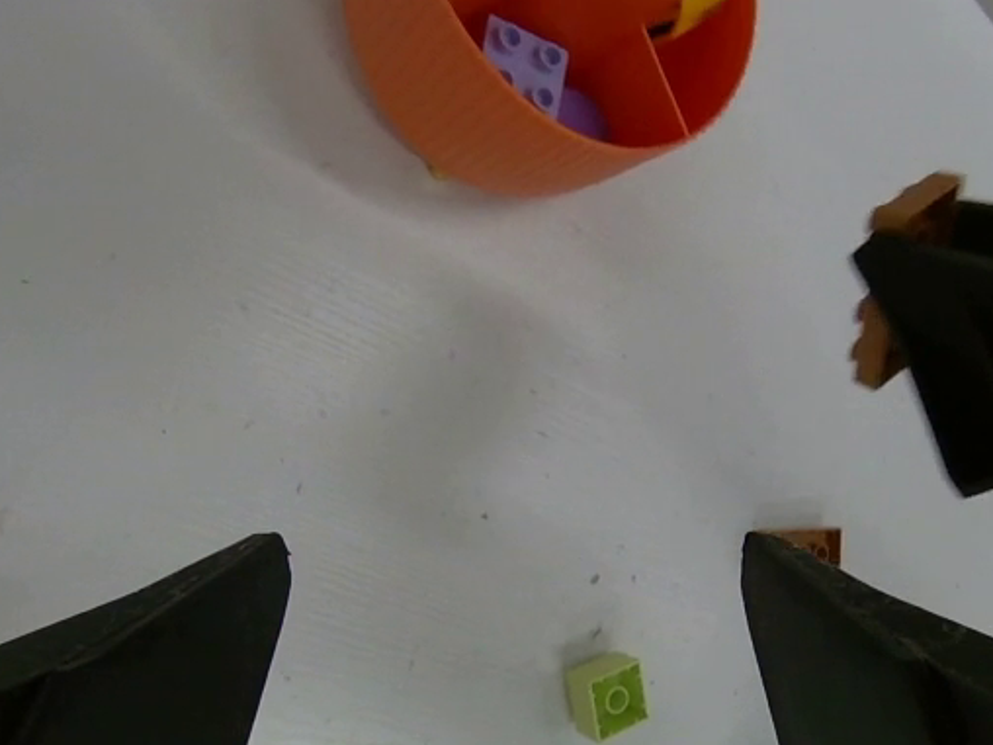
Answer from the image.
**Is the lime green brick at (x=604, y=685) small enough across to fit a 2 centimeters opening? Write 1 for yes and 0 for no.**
0

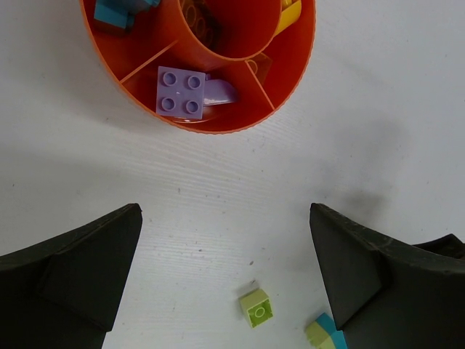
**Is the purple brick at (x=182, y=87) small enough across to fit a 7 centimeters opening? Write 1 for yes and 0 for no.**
1

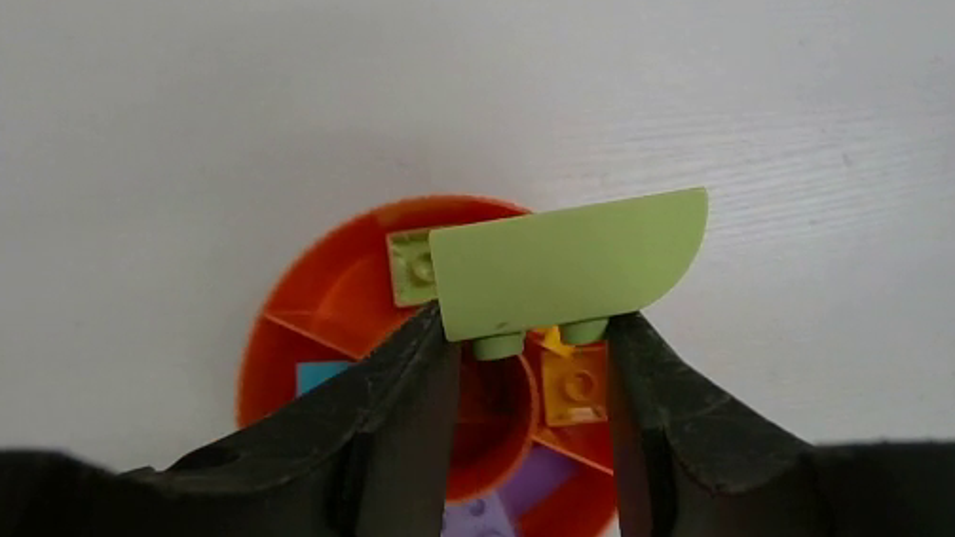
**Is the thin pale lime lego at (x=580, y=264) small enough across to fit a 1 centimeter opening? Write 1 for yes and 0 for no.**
0

